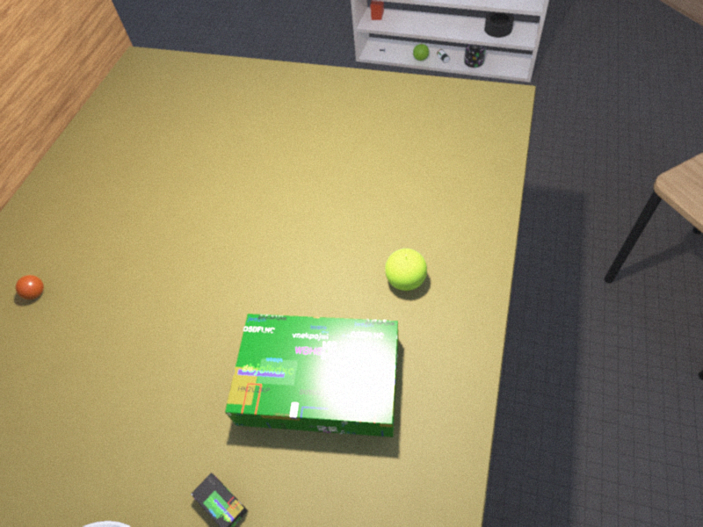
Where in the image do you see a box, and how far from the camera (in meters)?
(315, 375), 0.775 meters

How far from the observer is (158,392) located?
33.31 inches

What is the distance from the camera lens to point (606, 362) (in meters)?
1.603

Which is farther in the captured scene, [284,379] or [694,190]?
[694,190]

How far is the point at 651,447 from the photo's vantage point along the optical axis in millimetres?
1461

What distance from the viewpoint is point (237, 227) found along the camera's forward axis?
3.341 ft

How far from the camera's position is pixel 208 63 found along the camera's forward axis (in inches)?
51.53

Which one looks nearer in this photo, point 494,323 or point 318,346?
point 318,346

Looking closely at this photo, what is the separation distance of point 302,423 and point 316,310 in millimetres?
203

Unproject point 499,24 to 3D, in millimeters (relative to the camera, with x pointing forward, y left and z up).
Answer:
(2290, -623, 1008)

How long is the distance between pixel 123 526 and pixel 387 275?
509 mm

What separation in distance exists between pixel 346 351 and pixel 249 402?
0.154 meters

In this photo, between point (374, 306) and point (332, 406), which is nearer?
point (332, 406)

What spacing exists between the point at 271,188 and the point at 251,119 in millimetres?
214

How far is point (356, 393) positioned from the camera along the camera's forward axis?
755 mm

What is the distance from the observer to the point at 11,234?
1053 mm

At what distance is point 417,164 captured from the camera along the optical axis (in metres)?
1.069

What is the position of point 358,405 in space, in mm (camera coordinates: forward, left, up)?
(745, -9, -194)
